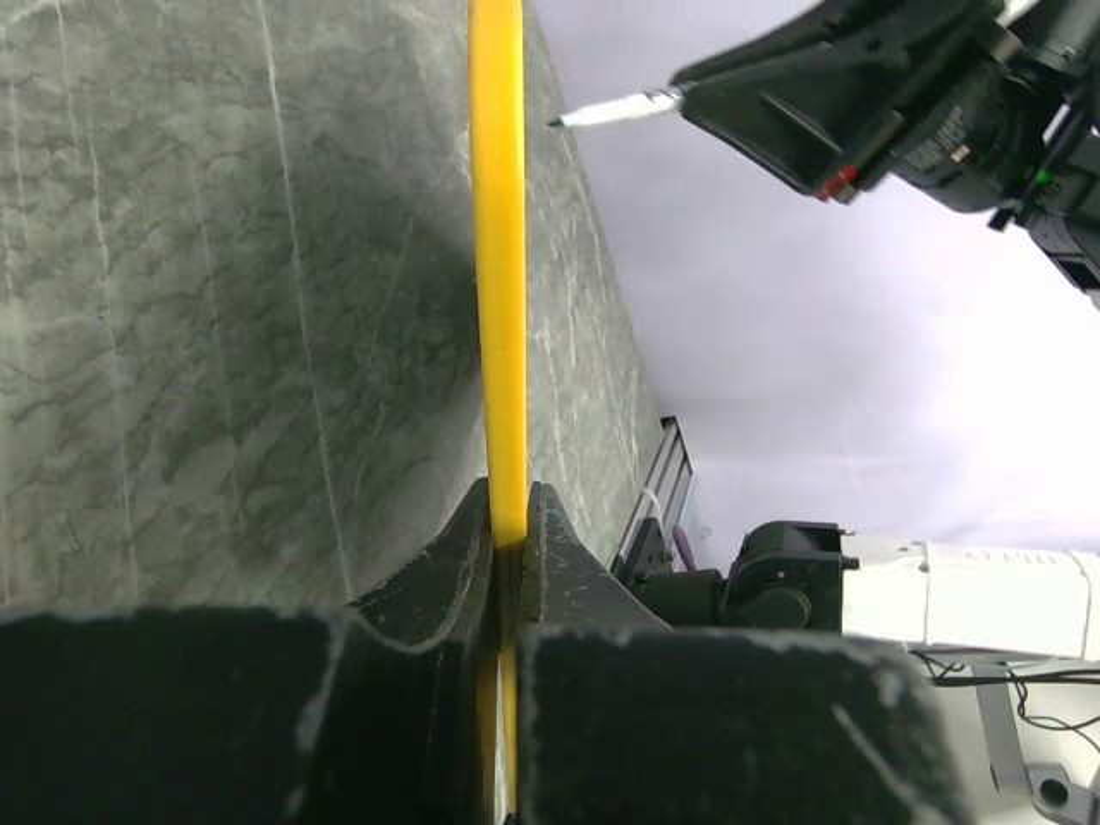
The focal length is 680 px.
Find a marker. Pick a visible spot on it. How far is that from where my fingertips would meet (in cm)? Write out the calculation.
Where the fingertips would meet: at (520, 497), depth ≈ 14.9 cm
Marker: at (659, 102), depth ≈ 28.9 cm
Ahead = object depth − fingertip depth = 28.9 − 14.9 = 14.0 cm
Right of the fingertips ≈ 5.4 cm
Down from the fingertips ≈ -15.4 cm
Total distance = √(ahead² + right² + down²) = √(14.0² + 5.4² + (-15.4)²) = 21.5 cm
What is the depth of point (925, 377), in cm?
66.0
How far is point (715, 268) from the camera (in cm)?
66.6
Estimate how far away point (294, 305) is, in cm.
24.8
